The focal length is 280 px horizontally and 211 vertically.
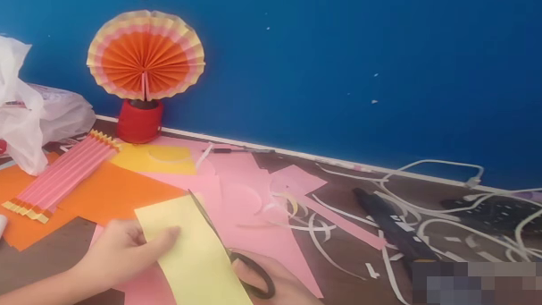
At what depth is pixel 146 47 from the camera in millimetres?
329

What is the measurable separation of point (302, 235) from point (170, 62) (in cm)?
34.4

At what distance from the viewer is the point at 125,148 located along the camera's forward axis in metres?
0.426

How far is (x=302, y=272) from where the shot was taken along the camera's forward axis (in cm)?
39.1

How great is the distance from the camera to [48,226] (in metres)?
0.263

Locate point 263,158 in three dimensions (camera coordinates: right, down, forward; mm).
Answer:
(-11, 12, 555)

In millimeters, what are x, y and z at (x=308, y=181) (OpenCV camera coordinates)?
(54, 62, 547)

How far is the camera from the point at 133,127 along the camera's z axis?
16.83 inches

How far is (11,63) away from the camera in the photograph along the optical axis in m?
0.210

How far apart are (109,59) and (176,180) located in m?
0.237

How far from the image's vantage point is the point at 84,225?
0.962ft

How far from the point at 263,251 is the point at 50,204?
0.922 ft

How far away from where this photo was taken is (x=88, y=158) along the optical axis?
0.361 metres

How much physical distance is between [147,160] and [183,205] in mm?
182

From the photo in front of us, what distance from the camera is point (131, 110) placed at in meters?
0.411

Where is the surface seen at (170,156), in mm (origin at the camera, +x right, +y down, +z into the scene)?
(-145, 4, 457)

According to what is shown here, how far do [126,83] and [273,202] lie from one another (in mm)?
309
